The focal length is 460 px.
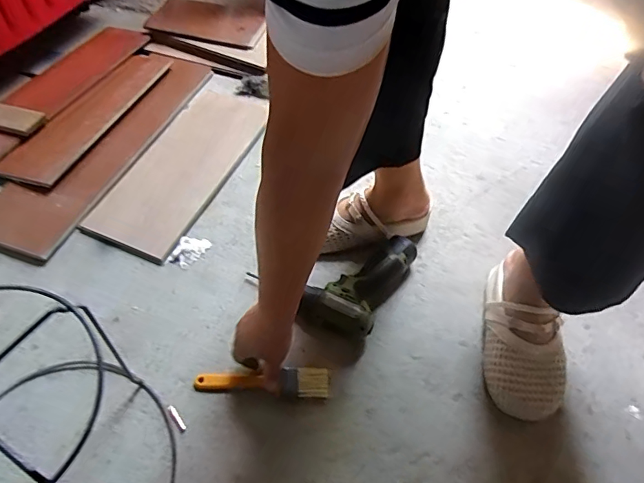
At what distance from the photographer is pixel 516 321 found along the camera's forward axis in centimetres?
65.5

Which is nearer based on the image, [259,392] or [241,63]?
[259,392]

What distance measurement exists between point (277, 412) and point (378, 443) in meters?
0.14

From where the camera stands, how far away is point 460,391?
25.65 inches

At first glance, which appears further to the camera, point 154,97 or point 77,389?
point 154,97

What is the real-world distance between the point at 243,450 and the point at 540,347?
417mm

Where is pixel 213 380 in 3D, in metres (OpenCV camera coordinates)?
(-0.150, 0.191, 0.627)

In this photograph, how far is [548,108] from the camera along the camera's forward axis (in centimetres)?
102.3

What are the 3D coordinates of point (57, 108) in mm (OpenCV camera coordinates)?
(-539, -270, 910)

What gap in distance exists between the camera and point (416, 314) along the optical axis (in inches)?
28.09

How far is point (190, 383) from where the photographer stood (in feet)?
2.04

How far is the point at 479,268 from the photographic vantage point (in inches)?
30.52

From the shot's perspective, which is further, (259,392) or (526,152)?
(526,152)

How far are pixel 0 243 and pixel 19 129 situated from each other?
0.27 m

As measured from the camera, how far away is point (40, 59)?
1.02 metres

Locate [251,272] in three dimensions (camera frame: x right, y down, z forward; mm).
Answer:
(-115, 51, 745)

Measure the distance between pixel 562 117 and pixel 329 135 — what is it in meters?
0.86

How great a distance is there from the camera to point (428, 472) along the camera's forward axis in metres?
0.58

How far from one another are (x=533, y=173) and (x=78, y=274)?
2.822 ft

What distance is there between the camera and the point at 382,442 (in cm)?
60.1

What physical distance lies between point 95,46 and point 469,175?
905mm

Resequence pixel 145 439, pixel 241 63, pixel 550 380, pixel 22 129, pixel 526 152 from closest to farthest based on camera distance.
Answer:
pixel 145 439 < pixel 550 380 < pixel 22 129 < pixel 526 152 < pixel 241 63

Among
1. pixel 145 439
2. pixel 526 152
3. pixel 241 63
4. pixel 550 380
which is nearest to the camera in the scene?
pixel 145 439
